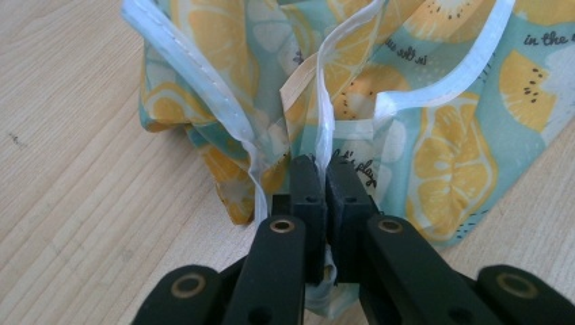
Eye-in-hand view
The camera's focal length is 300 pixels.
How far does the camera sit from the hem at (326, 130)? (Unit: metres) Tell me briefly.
0.096 m or so.
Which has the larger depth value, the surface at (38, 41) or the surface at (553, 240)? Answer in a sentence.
The surface at (38, 41) is farther.
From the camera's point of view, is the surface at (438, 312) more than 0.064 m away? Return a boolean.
False
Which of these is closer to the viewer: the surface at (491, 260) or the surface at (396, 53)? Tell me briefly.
Looks like the surface at (491, 260).
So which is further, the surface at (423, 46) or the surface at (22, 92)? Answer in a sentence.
My answer is the surface at (22, 92).
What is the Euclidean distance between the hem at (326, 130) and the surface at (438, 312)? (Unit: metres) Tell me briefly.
About 0.061 m.
